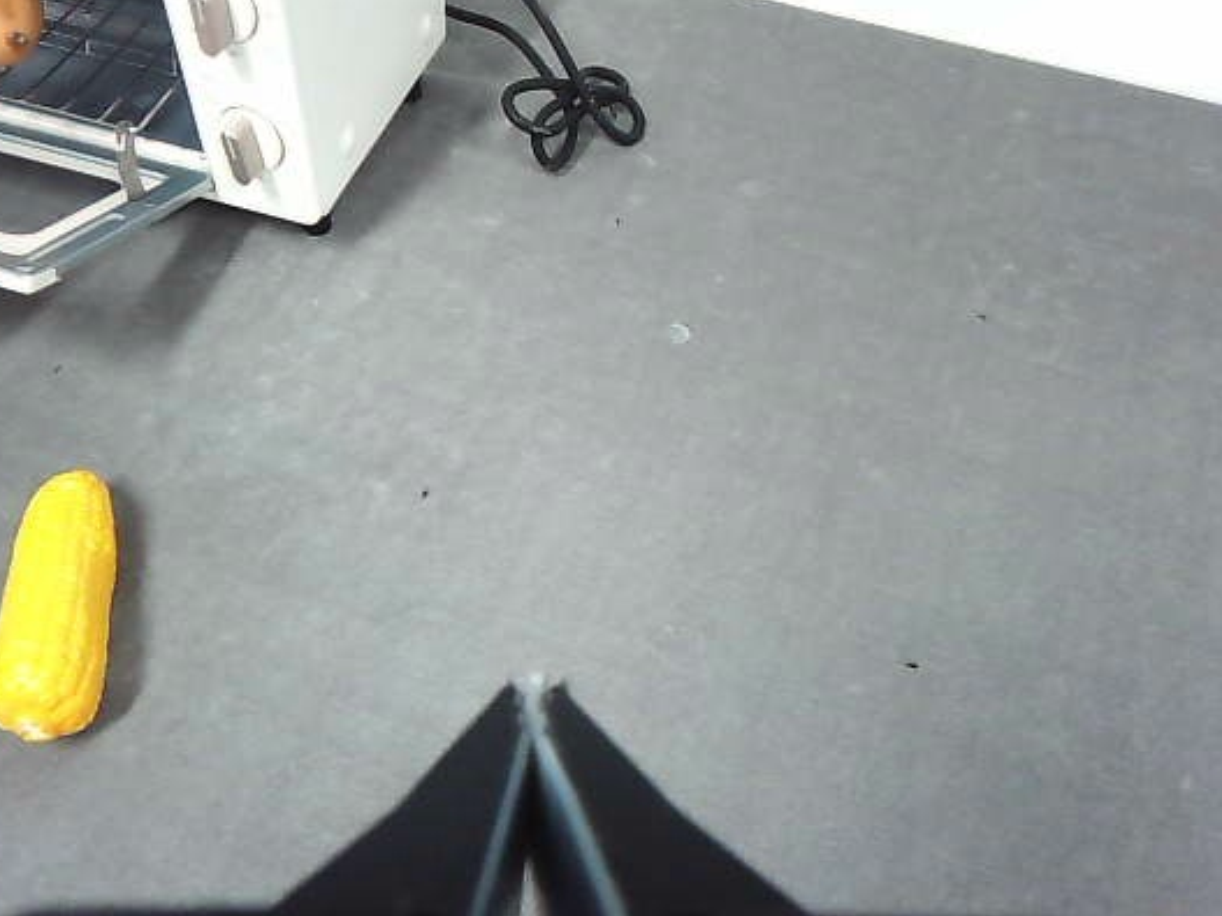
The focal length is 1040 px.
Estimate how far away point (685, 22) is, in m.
0.783
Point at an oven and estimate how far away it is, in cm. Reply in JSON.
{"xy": [235, 80], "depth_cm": 49.9}
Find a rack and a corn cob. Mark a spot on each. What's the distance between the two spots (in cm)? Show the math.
Rack: pixel (100, 68), depth ≈ 66.1 cm
Corn cob: pixel (49, 643), depth ≈ 42.9 cm
Gap in the image plane ≈ 34.1 cm
Depth gap = 66.1 − 42.9 = 23.2 cm
Distance = √(gap in the image plane² + depth gap²) = √(34.1² + 23.2²) = 41.2 cm
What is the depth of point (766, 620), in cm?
50.0
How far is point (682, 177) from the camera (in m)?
0.681
